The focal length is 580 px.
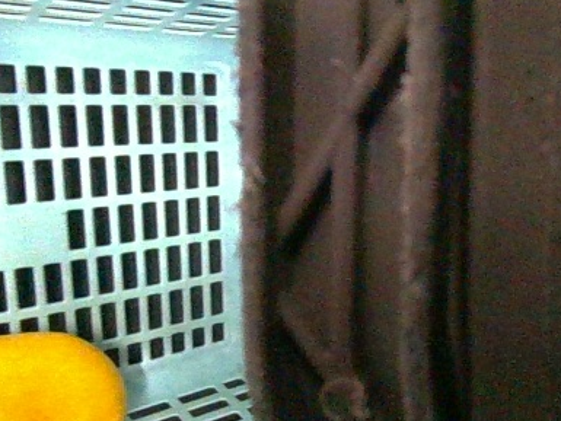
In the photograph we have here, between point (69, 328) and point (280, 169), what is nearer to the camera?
point (280, 169)

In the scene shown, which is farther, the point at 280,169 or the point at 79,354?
the point at 79,354

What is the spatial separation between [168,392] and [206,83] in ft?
0.593

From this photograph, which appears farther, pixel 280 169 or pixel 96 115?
pixel 96 115

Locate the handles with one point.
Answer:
(440,235)

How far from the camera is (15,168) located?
29.4 centimetres

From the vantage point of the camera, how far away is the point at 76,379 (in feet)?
0.914

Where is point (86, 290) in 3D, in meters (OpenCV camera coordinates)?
(-0.103, 0.043, 0.317)

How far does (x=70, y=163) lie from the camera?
1.015 ft

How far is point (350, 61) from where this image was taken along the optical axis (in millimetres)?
68

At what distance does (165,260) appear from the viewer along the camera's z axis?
34.0 centimetres

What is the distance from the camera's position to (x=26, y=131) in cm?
29.5

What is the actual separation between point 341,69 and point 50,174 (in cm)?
26.6

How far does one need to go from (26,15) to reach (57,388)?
171 mm

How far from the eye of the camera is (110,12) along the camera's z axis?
27.6cm

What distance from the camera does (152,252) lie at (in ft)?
1.103

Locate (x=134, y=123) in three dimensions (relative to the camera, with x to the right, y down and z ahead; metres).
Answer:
(-0.079, -0.047, 0.324)

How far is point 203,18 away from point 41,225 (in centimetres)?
13.2
